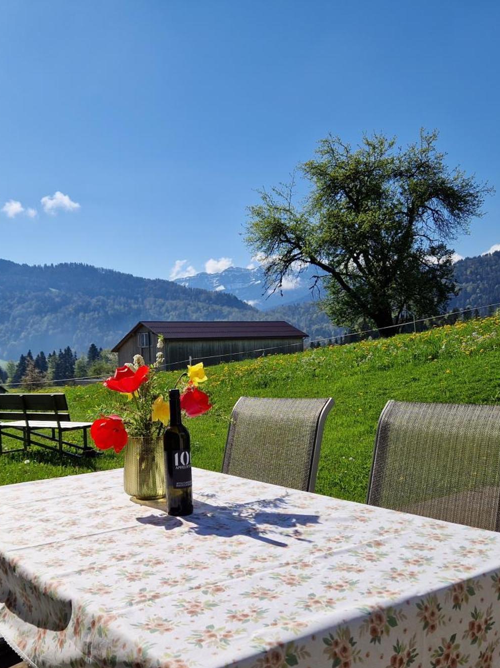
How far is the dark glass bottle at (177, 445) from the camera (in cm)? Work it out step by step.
Opposite edges: (174, 389), (180, 516)
True size ≈ 36.9 cm
Apparent size = √((180 − 174)² + (516 − 389)²) = 127 px
Focal length ≈ 590 px
Distance = focal length × true size ÷ apparent size = 590 × 36.9 ÷ 127 = 171.4 cm
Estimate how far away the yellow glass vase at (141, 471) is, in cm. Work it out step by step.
Opposite edges: (143, 436), (144, 500)
True size ≈ 20.3 cm
Apparent size = √((144 − 143)² + (500 − 436)²) = 64 px
Distance = focal length × true size ÷ apparent size = 590 × 20.3 ÷ 64 = 187.1 cm
